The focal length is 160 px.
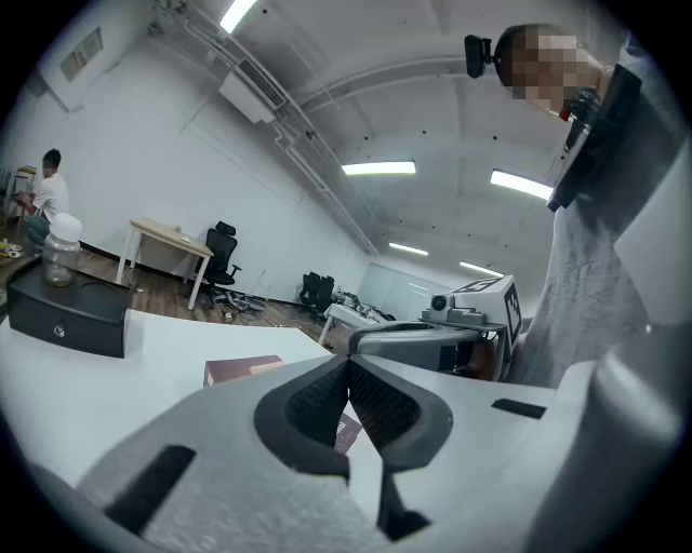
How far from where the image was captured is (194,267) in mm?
2100

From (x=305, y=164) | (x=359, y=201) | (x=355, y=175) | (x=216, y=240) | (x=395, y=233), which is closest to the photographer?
(x=216, y=240)

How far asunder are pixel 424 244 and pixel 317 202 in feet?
12.75

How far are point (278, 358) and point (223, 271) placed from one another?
2.61m

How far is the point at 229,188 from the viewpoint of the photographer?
7.245ft

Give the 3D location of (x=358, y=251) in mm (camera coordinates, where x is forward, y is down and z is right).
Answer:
(5800, -842, 471)

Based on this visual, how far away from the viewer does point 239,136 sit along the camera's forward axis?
195.8 cm

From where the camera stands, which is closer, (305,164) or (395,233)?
(305,164)

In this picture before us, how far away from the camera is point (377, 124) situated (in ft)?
6.76

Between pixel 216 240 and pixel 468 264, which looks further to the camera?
pixel 468 264

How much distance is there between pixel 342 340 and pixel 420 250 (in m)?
3.27

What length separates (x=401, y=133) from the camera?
2.06 metres

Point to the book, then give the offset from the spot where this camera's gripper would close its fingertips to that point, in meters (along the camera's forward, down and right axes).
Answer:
(240, 372), offset (0.148, 0.137, -0.212)

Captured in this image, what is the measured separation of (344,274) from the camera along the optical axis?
5.51m

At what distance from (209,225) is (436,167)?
4.03m

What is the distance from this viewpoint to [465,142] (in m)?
1.66

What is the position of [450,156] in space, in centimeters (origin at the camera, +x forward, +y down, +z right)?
(203.6, -193.6, 171.1)

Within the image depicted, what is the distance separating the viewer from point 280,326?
8.414ft
